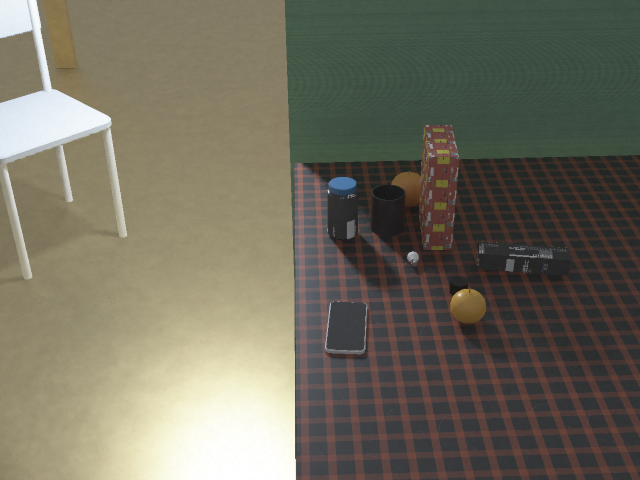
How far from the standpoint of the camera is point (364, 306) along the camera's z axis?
5.211ft

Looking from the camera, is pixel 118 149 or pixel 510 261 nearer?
pixel 510 261

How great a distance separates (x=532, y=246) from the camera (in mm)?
1704

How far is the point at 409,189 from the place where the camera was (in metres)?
1.88

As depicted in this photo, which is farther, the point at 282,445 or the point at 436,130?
the point at 282,445

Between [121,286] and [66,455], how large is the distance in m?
0.76

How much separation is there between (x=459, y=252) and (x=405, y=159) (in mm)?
496

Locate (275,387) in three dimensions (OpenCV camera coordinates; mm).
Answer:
(-126, 416, 2371)

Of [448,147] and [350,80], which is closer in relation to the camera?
[448,147]

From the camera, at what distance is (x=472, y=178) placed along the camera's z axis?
2.04 meters

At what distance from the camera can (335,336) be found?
151.2cm

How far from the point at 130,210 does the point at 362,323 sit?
74.78 inches

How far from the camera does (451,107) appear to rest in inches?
83.37

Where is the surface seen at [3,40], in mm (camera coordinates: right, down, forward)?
(-1884, -1188, 5003)

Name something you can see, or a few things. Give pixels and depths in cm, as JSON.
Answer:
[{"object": "mug", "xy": [387, 210], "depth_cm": 178.3}, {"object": "cap", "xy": [457, 284], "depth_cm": 161.8}]

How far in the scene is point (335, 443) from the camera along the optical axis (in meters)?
1.30

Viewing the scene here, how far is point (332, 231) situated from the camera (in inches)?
70.83

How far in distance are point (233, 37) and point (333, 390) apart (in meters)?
3.92
